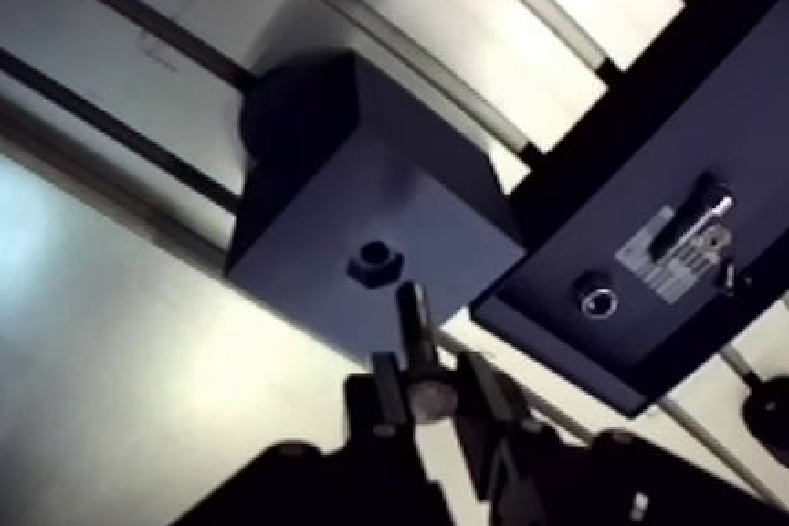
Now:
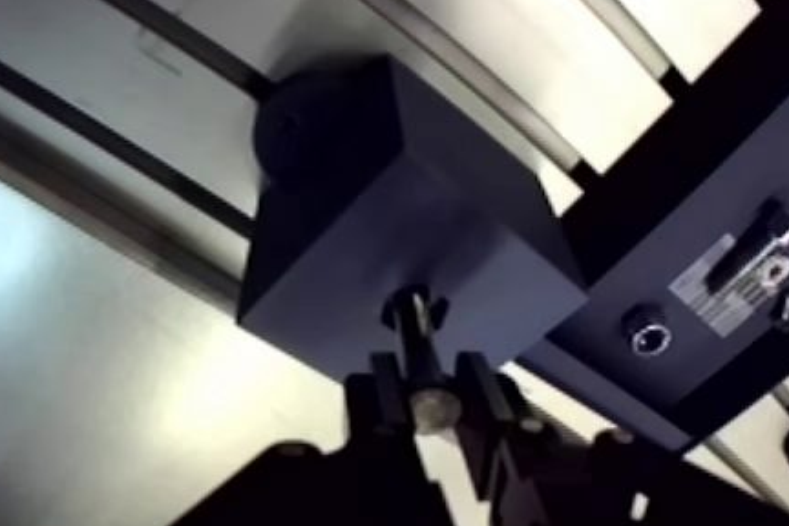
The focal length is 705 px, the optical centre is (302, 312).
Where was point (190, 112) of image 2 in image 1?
[185, 103]
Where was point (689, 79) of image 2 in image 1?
[622, 68]
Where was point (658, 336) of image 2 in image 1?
[606, 300]
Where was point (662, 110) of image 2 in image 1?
[598, 96]
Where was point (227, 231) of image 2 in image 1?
[217, 208]
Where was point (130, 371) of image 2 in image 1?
[131, 337]
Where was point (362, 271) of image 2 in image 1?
[329, 230]
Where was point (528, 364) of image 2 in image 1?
[486, 324]
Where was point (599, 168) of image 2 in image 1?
[544, 149]
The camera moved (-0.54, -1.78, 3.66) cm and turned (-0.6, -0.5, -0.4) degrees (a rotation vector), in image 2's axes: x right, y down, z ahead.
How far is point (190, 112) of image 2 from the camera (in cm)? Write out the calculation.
Same point in image 1: (185, 103)
Lens distortion: too large to triangulate
Estimated depth ≈ 23.5 cm
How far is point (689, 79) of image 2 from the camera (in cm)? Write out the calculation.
Same point in image 1: (622, 68)
Lens distortion: too large to triangulate
Estimated depth ≈ 21.2 cm
